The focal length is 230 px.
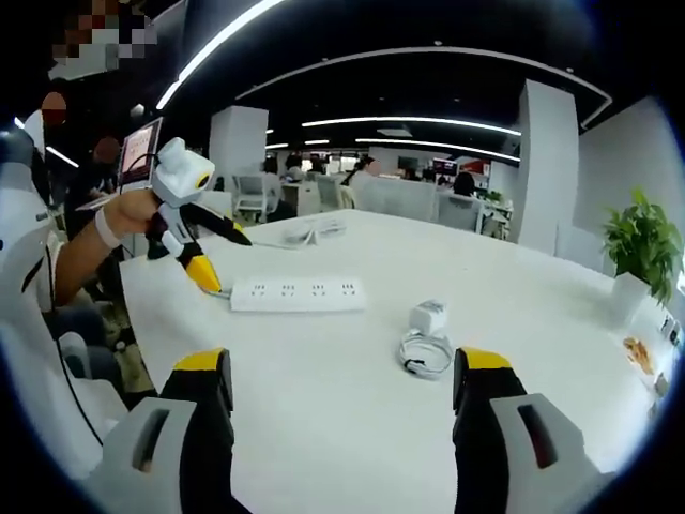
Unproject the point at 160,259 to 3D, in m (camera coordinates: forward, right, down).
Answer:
(0.452, -0.472, 0.009)

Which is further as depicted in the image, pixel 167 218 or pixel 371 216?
pixel 371 216

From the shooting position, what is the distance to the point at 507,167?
3.769m

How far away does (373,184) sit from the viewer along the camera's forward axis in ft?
4.614

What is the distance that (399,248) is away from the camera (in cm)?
63.6

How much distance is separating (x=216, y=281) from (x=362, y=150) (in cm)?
522.7

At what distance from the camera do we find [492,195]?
12.451ft

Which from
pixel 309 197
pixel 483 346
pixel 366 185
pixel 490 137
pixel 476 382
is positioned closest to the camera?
pixel 476 382

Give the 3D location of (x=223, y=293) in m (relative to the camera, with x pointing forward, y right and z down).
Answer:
(0.343, -0.199, 0.063)

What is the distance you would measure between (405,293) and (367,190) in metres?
1.157

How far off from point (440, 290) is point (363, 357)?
23.7 cm

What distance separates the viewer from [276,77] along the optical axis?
9.488 ft

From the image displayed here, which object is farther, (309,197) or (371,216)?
(309,197)

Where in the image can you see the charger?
(429, 316)

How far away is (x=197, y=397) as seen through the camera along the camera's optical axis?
60 mm

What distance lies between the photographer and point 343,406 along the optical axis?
0.580 feet

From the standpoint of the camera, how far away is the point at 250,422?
147 millimetres

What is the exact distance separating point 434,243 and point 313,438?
2.300 feet
